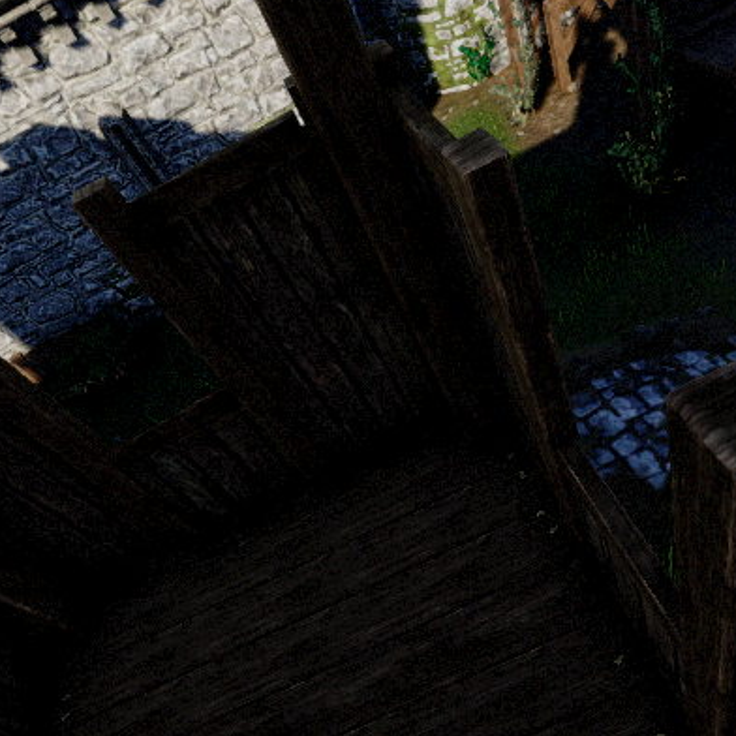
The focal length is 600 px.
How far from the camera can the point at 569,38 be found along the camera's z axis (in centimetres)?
1695

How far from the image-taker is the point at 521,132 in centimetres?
1742

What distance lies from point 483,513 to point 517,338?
1.73 m

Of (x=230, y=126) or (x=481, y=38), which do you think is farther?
(x=481, y=38)

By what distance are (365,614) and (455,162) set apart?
2.50m

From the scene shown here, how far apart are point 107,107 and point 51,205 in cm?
308

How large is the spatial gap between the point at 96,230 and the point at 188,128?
1443 centimetres

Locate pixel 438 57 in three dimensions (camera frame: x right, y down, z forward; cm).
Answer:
(240, -1049, 2016)

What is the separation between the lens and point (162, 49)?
14038mm

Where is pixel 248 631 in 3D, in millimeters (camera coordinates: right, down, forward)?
(-661, 1473, 3377)

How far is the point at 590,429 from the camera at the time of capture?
6995mm

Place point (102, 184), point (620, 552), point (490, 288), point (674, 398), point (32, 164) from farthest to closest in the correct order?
point (32, 164), point (102, 184), point (620, 552), point (490, 288), point (674, 398)

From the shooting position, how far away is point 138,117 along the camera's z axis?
584 inches

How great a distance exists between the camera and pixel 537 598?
290 centimetres

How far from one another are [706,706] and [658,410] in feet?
18.6

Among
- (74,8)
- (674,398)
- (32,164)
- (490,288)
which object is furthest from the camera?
(32,164)

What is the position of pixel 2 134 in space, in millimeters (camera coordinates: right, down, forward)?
(-8680, -5568, 14355)

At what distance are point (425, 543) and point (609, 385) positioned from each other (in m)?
4.93

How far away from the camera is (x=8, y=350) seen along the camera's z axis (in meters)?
18.0

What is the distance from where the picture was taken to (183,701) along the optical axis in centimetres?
326

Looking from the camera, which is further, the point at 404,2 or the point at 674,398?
the point at 404,2

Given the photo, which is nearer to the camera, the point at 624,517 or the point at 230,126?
the point at 624,517

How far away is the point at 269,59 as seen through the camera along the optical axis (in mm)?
14722
